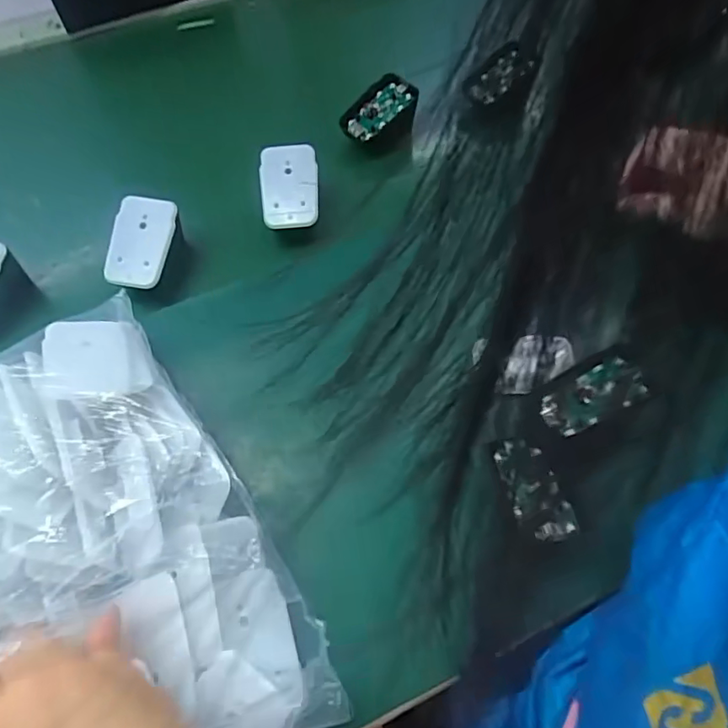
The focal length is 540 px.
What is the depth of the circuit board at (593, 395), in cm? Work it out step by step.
Opposite edges: (541, 419), (640, 369)
Real size ≈ 7.0 cm
Size in the image = sqrt((640 - 541)^2 + (419 - 369)^2) = 111 px
Depth = focal length * real size / size in the image = 540 * 7.0 / 111 = 34.1 cm
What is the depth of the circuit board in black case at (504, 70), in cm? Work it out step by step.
Opposite edges: (471, 102), (526, 49)
Real size ≈ 7.2 cm
Size in the image = sqrt((526 - 471)^2 + (102 - 49)^2) = 76 px
Depth = focal length * real size / size in the image = 540 * 7.2 / 76 = 51.2 cm
